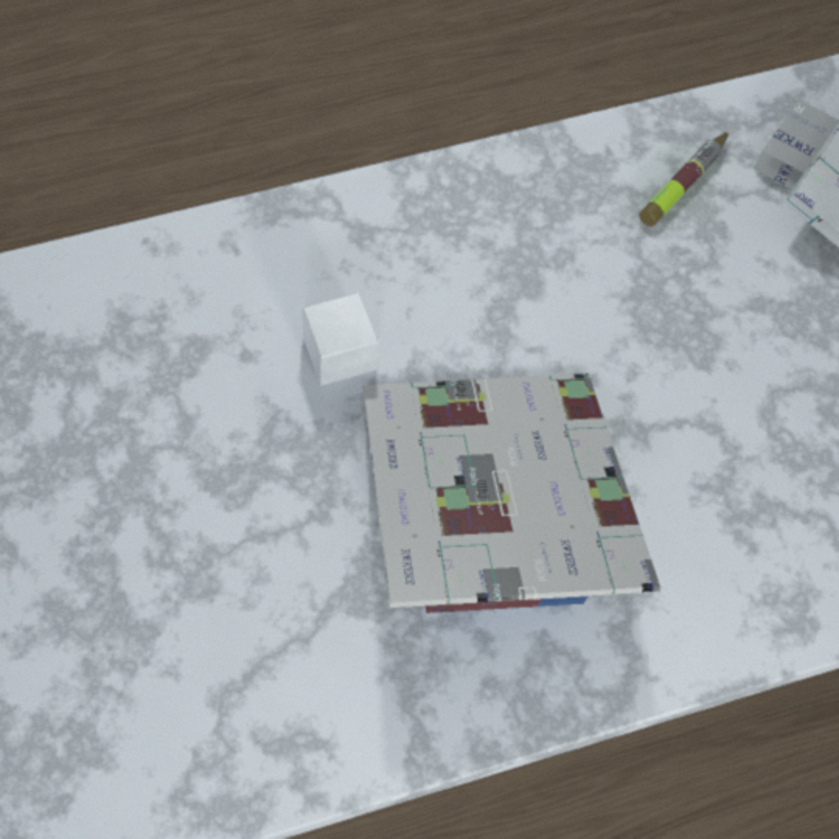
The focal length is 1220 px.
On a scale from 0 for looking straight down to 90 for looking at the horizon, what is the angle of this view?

Approximately 26 degrees

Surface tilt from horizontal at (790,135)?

Approximately 0 degrees

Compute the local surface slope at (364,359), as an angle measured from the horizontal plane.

Approximately 90 degrees

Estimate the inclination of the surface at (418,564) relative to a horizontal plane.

Approximately 22 degrees

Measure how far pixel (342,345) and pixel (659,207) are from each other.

Approximately 0.31 meters

